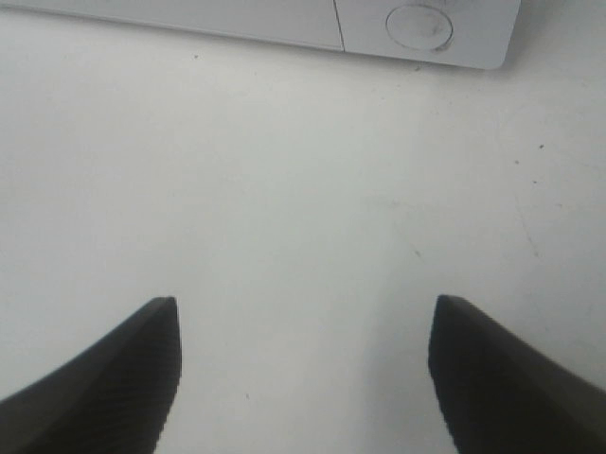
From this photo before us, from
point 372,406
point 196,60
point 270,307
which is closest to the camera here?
point 372,406

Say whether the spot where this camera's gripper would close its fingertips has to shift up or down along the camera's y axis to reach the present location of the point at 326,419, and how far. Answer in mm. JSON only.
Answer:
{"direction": "down", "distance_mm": 77}

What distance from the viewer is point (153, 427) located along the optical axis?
102mm

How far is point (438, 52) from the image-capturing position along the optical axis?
271 mm

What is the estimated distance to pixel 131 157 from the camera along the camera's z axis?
1.067ft

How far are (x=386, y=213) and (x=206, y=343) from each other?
12.7 cm

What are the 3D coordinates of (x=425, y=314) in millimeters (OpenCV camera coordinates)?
(65, 56, 252)

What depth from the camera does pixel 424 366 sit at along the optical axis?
9.60 inches

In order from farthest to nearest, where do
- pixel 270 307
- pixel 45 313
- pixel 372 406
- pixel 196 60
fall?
pixel 196 60 → pixel 45 313 → pixel 270 307 → pixel 372 406

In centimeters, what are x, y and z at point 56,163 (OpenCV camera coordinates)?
(-17.4, -3.2, 33.7)

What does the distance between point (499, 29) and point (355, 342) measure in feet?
0.585

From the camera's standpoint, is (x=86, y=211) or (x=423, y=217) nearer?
(x=423, y=217)

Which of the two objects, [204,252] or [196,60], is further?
[196,60]

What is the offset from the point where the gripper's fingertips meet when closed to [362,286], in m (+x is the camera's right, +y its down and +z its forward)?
(0.033, 0.012, 0.143)

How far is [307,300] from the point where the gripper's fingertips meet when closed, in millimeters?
148

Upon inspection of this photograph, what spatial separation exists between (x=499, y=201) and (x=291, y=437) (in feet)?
0.553

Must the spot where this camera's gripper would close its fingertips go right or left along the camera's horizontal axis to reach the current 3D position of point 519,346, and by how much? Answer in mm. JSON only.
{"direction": "right", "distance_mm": 42}

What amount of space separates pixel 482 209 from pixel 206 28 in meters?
0.216

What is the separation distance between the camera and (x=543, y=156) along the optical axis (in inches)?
10.53

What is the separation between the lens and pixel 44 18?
15.44 inches

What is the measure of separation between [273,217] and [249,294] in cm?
4.9

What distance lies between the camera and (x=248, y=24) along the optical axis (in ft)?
1.004

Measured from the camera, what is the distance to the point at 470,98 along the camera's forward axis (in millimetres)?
288

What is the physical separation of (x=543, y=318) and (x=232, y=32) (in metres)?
0.255

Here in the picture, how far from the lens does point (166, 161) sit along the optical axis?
1.045ft

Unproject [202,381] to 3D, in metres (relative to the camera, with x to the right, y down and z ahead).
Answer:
(-0.056, 0.096, 0.263)

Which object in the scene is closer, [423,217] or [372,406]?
[372,406]
